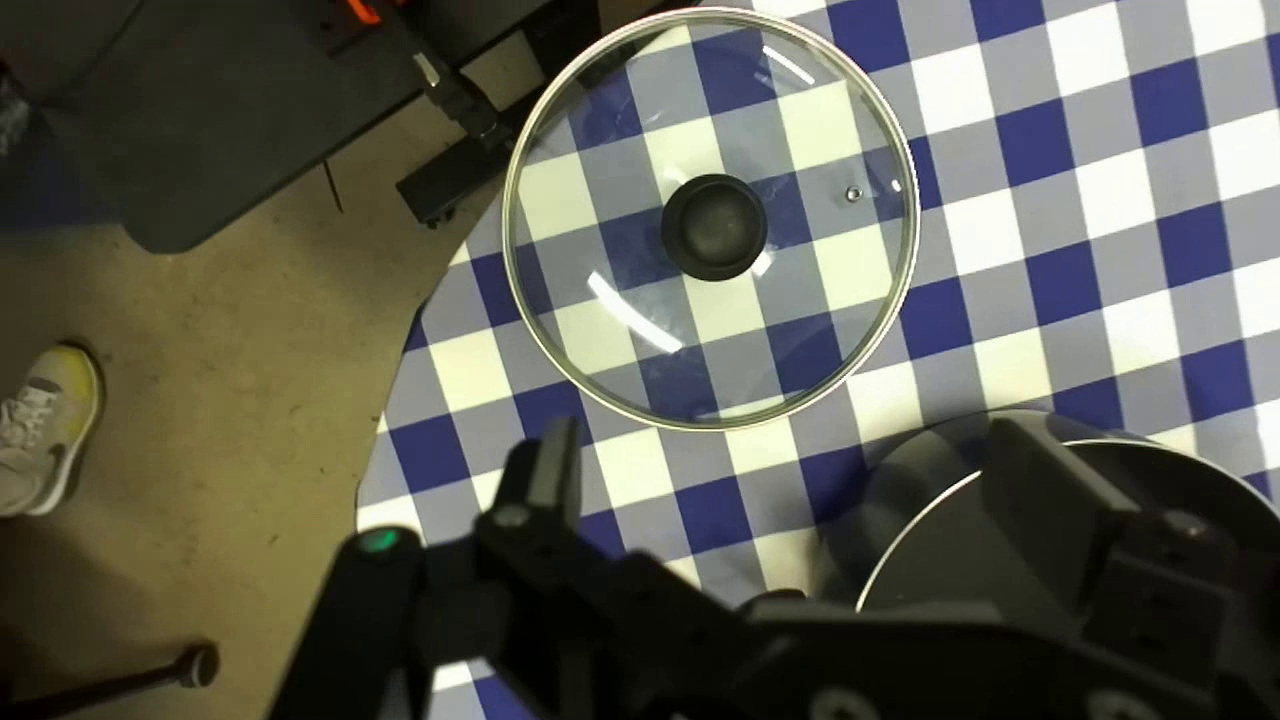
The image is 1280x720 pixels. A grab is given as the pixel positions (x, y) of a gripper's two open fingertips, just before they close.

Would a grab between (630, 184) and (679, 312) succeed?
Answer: No

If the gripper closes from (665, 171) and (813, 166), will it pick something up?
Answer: No

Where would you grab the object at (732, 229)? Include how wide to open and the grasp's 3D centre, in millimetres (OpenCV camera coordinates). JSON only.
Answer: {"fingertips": [[688, 162], [731, 295]], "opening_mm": 81, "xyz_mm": [41, -77, 431]}

